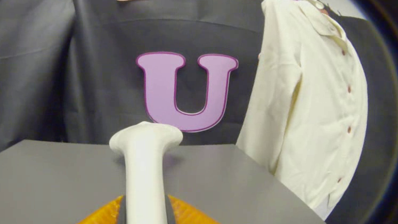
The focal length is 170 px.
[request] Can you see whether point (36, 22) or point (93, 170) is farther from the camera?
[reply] Point (36, 22).
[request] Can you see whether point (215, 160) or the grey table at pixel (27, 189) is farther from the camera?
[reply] Point (215, 160).
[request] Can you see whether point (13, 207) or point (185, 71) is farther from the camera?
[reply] Point (185, 71).
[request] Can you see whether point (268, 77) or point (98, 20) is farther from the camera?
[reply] Point (98, 20).
